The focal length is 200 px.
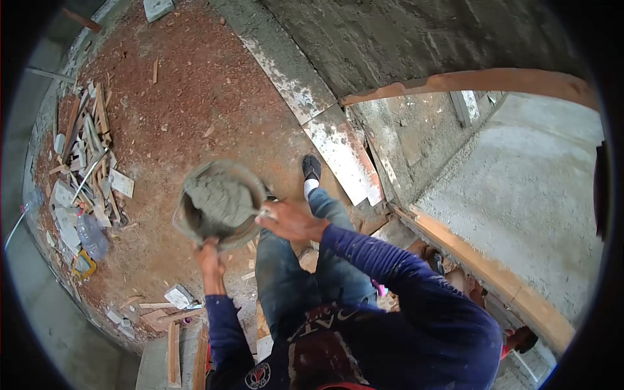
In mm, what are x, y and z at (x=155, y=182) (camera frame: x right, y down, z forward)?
(-991, -61, 1048)

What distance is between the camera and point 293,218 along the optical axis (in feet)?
1.356

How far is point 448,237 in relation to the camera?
2.779 ft

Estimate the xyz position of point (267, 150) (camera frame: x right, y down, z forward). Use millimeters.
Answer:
(-221, -238, 1137)

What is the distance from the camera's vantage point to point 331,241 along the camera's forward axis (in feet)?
1.324

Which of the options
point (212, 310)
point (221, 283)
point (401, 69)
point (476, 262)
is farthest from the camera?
point (476, 262)

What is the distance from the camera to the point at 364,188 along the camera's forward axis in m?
1.324

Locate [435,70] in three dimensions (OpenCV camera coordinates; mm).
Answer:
(324, -300, 345)

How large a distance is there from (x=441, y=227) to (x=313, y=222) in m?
0.947

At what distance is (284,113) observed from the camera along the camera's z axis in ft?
3.495

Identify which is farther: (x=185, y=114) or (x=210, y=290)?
(x=185, y=114)

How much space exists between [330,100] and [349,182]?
54.5 centimetres

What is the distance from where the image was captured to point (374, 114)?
1.161m

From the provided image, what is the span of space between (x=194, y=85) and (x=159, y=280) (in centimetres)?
160.1

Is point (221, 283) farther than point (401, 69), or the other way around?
point (401, 69)

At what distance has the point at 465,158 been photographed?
4.131 ft

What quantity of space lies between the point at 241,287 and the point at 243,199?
1.265 meters

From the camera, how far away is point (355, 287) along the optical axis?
510 millimetres

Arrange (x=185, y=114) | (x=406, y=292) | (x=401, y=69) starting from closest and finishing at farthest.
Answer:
(x=406, y=292) < (x=401, y=69) < (x=185, y=114)

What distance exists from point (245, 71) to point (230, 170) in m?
0.719

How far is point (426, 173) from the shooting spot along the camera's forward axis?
4.541 ft

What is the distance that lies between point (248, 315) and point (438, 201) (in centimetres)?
182.9

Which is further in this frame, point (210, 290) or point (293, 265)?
point (293, 265)
